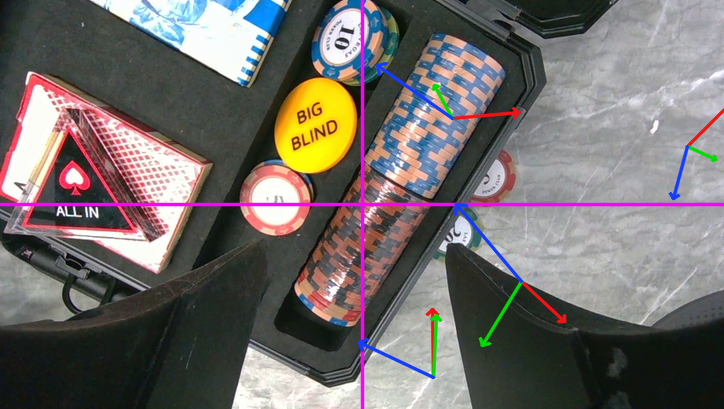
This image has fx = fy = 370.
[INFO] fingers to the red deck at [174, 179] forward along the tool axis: 0.04 meters.
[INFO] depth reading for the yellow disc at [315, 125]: 0.18 meters.
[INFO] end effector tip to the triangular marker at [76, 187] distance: 0.14 meters.
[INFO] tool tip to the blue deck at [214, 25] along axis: 0.08 meters.
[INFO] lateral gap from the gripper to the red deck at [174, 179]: Left by 0.09 meters.
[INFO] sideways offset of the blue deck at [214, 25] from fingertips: Left by 0.06 meters.
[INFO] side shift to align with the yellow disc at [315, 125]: Left by 0.02 meters.
